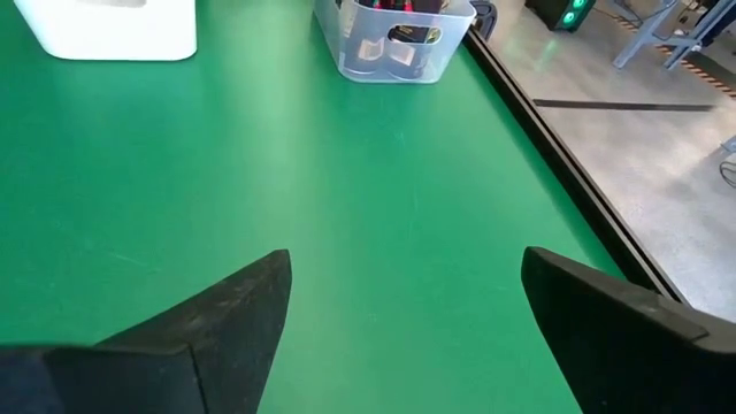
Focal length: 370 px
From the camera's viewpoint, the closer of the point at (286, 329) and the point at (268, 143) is the point at (286, 329).
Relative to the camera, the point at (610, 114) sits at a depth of 218 centimeters.
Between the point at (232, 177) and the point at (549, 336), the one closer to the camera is the point at (549, 336).
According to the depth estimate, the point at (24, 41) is 33 centimeters from the camera.
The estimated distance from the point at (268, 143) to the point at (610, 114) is 245 centimeters.
